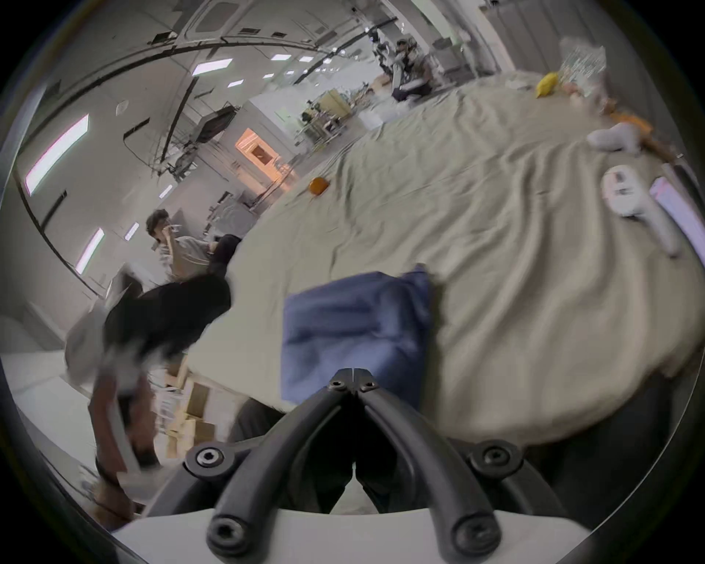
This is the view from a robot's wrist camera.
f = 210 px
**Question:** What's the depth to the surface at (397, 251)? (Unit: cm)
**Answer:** About 29.6 cm.

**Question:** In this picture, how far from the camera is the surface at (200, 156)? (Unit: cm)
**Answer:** 525.7 cm, roughly.

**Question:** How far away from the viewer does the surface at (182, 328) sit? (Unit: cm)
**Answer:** Approximately 11.8 cm.

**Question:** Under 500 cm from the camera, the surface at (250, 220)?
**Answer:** Yes.

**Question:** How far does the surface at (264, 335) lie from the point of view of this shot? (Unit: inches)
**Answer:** It's roughly 16.3 in from the lens.

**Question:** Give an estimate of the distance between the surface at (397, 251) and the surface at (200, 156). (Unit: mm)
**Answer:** Looks like 8683 mm.

